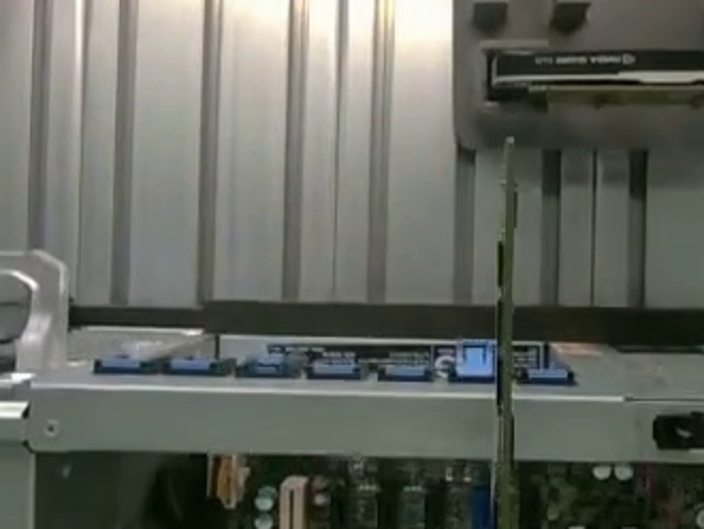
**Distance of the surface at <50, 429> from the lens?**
23.0 cm.

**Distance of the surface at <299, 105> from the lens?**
39.2 cm.

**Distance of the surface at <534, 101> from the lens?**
32.6 cm.

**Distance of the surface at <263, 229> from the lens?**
39.4 cm.

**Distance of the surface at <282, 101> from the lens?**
39.3 cm.

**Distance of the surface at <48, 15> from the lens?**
40.8 cm.

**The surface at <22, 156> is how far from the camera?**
40.8 cm.

